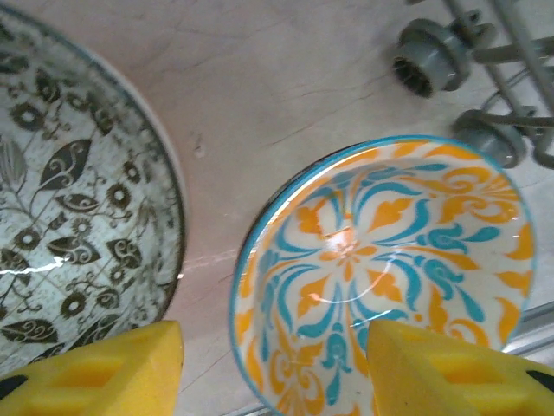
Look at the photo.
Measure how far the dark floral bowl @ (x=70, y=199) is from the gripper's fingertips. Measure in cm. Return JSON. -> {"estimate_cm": 10.2}
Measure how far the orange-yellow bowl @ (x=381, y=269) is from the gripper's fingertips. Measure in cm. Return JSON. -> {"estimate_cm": 9.6}
